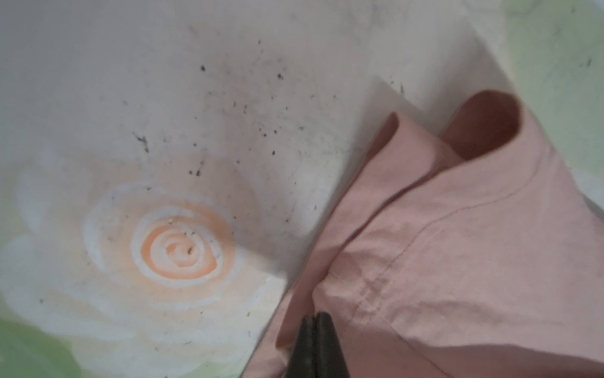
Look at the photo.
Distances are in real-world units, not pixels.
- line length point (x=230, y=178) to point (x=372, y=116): 56 millimetres
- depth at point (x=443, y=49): 93 millimetres
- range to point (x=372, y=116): 97 millimetres
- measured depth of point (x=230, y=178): 97 millimetres
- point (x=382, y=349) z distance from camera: 121 millimetres
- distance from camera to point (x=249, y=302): 116 millimetres
